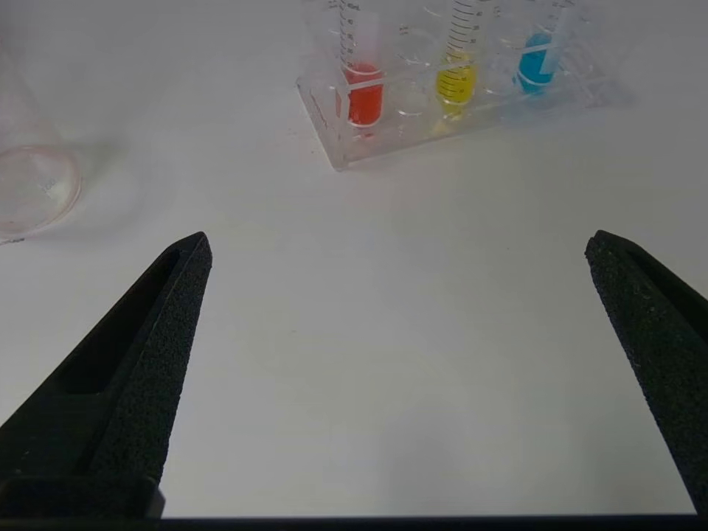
(1) What's the camera's distance to the spot at (603,99) in cm?
Solution: 41.2
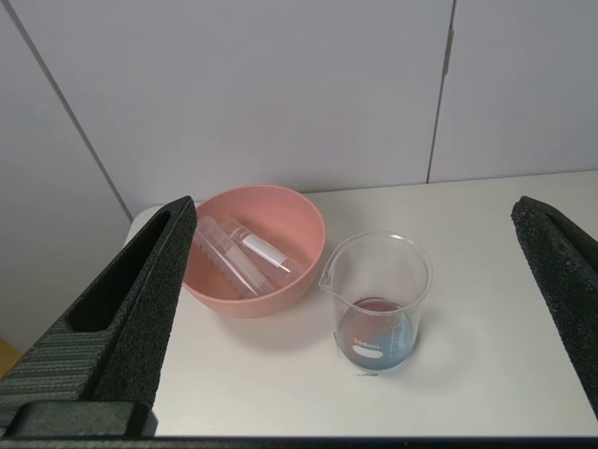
(2) What's the camera's distance to the spot at (430,163) in cm?
Solution: 49.8
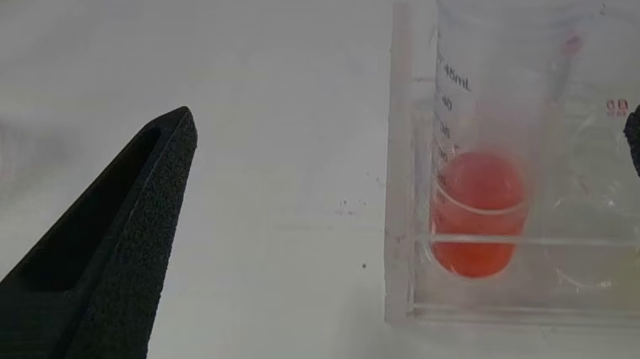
(3) What's the camera's distance to the spot at (294,127) in cm?
Solution: 24.2
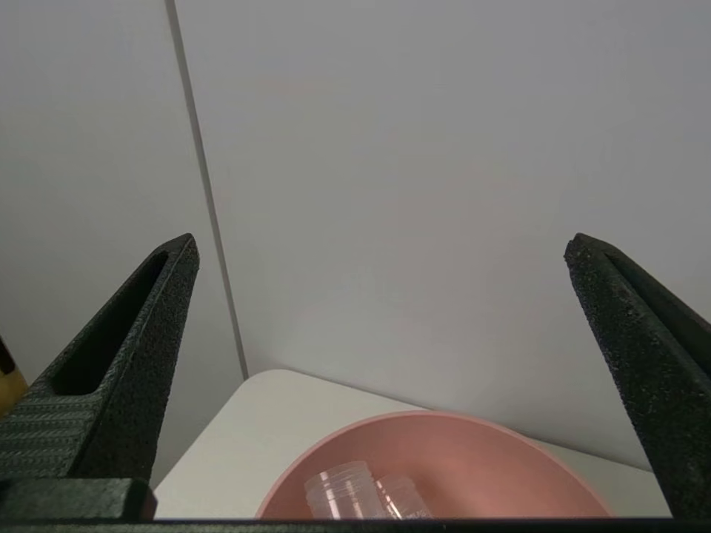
(4) What's the camera's distance to the spot at (386,25) in cm?
Solution: 21.0
